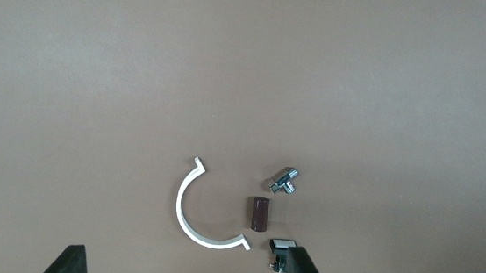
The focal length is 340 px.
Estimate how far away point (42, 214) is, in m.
0.645
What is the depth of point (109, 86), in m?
0.626
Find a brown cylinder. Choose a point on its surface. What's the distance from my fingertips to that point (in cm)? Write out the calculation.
Where the fingertips would meet: pixel (186, 265), depth ≈ 16.4 cm
Brown cylinder: pixel (260, 205), depth ≈ 63.3 cm
Forward = object depth − fingertip depth = 63.3 − 16.4 = 46.9 cm
Right of the fingertips ≈ 10.9 cm
Down from the fingertips ≈ 6.5 cm
Total distance = √(forward² + right² + down²) = √(46.9² + 10.9² + 6.5²) = 48.6 cm
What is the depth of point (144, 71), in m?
0.626
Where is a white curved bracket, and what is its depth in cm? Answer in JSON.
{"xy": [202, 240], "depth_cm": 64.2}
